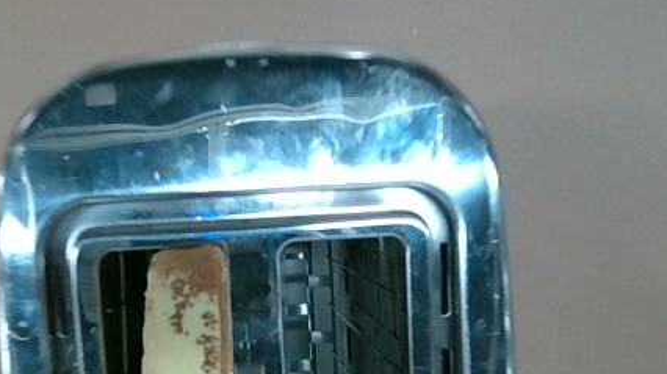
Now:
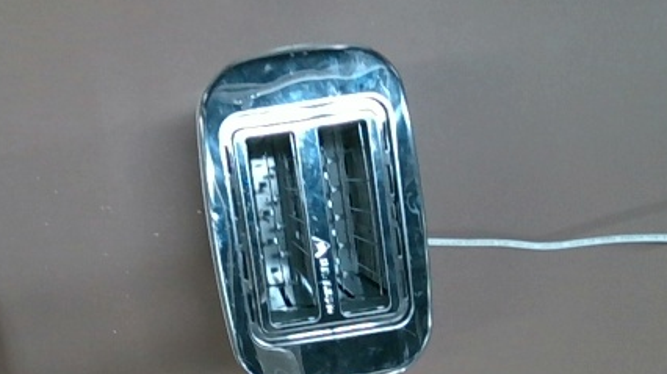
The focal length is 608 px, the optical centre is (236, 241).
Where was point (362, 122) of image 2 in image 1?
[390, 244]
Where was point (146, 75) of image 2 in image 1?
[17, 86]
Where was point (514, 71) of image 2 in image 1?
[650, 135]
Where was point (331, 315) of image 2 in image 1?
out of view
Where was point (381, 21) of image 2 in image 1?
[429, 29]
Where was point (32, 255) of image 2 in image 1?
out of view
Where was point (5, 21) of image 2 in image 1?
out of view
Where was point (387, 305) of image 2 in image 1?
out of view
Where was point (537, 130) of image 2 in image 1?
out of view
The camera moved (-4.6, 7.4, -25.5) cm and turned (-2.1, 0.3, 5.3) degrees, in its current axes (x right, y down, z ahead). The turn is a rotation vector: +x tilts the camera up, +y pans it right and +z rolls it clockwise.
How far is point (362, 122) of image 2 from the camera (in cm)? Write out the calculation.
Match in image 1: (390, 244)
Lens distortion: small
Corrected for the turn = (390, 244) rotated by (2.1, -0.3, -5.3) degrees = (385, 208)
Parallax in y = 208 − 122 = 86 px
Pixels from centre = 208 − 241 = -33 px
Depth = (focal length × move down − pixels from centre × move ahead) / parallax = (608 × 7.4 − (-33) × (-25.5)) / 86 = (4499.2 − 841.5) / 86 = 3657.7 / 86 = 42.5 cm
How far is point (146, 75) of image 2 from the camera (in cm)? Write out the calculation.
Match in image 1: (17, 86)
Lens distortion: small
Corrected for the turn = (17, 86) rotated by (2.1, -0.3, -5.3) degrees = (-3, 83)
Parallax in x = -3 − 146 = -149 px
Pixels from centre = -3 − 236 = -239 px
Depth = (focal length × move right − pixels from centre × move ahead) / parallax = (608 × (-4.6) − (-239) × (-25.5)) / (-149) = (-2796.8 − 6094.5) / (-149) = -8891.3 / (-149) = 59.7 cm
